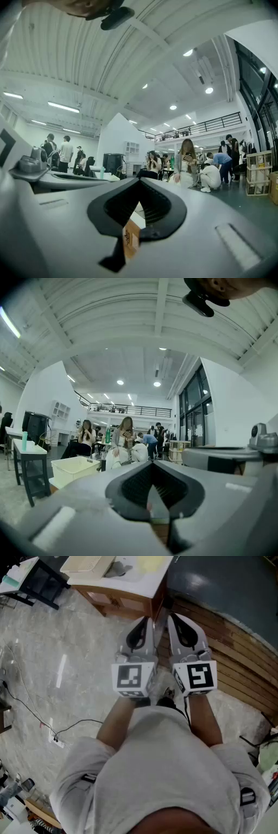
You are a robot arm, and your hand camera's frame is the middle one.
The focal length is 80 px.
I need to know which is nearer the camera, the spot at pixel (126, 351) or the spot at pixel (203, 395). Reply in plain English.
The spot at pixel (203, 395), by the look of it.
What's the depth to the spot at pixel (122, 382)? Reply in plain English.
18.9ft or so.
How far do you reckon the spot at pixel (176, 408) is from the spot at pixel (155, 395)? Reply in plain English.
I get 7.6ft.
distance from the spot at pixel (128, 360) to the spot at pixel (167, 387)? Reply in plain English.
I get 11.1ft.
Who's farther from the camera here, the spot at pixel (167, 387) or the spot at pixel (128, 360)? Reply in plain English.
The spot at pixel (167, 387), it's more distant.
Depth reading at the spot at pixel (176, 408)? Reply in plain English.
Estimated at 17.1ft.
Guess how far the spot at pixel (155, 395) is from the lens. Reply in plain English.
22.0ft or so.
